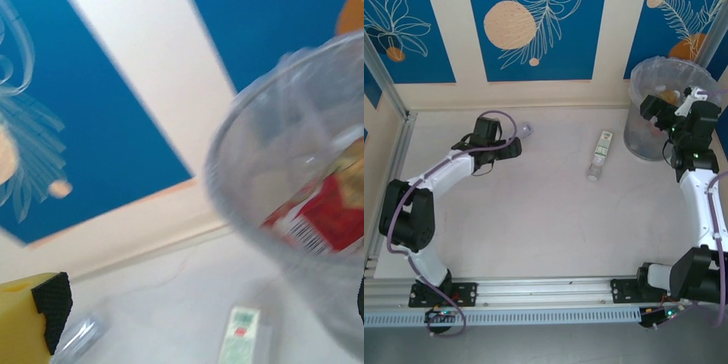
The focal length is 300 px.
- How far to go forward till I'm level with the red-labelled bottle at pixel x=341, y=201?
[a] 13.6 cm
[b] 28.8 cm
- [a] 13.6 cm
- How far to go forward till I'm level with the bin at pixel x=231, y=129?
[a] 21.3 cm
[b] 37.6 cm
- [a] 21.3 cm
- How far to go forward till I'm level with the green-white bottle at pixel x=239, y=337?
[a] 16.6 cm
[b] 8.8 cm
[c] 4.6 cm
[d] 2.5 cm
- [a] 16.6 cm
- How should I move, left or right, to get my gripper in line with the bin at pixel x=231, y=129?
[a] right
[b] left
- [a] right
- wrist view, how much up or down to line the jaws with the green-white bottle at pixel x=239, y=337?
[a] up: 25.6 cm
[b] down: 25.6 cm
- [b] down: 25.6 cm
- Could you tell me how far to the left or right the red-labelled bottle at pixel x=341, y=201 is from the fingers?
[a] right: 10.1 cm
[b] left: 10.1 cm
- [a] right: 10.1 cm
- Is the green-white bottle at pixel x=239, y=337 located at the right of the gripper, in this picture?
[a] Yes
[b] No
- [a] Yes
